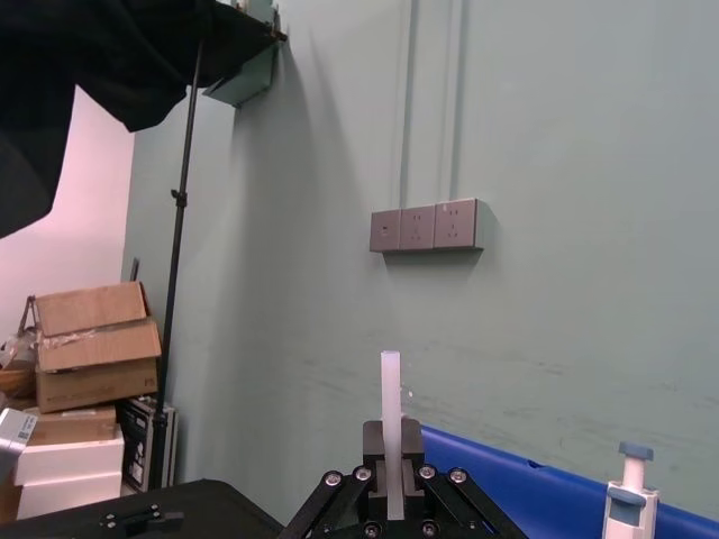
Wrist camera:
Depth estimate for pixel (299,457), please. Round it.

1.1 meters

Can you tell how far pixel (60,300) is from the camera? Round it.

1.6 meters

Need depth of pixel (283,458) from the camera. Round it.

1.2 meters

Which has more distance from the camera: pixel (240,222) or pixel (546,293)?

pixel (240,222)

